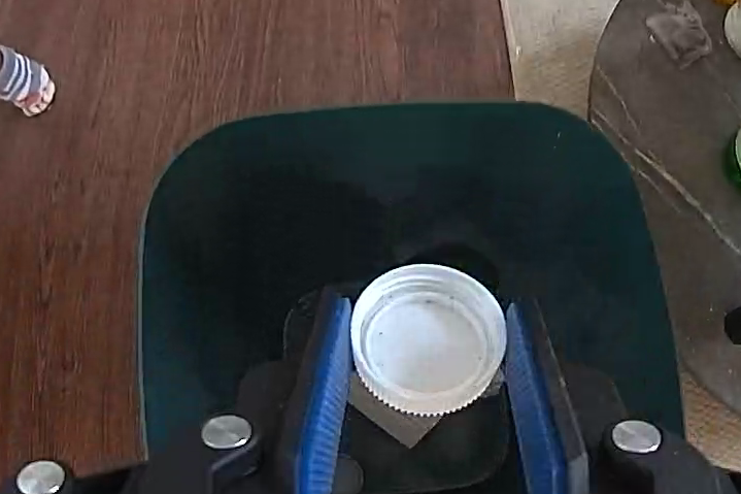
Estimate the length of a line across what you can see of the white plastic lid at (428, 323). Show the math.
Real size: about 3.1 cm
Edges: (428, 264), (428, 416)
Apparent size = 416 - 264 = 152 px
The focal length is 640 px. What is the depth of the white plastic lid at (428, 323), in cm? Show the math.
Depth = focal length * real size / apparent size = 640 * 3.1 / 152 = 13.1 cm
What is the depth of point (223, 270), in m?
0.350
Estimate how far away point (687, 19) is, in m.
0.502
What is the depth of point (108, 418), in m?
0.465
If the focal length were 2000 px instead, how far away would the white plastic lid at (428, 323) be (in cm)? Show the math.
Depth = focal length * real size / apparent size = 2000 * 3.1 / 152 = 40.8 cm
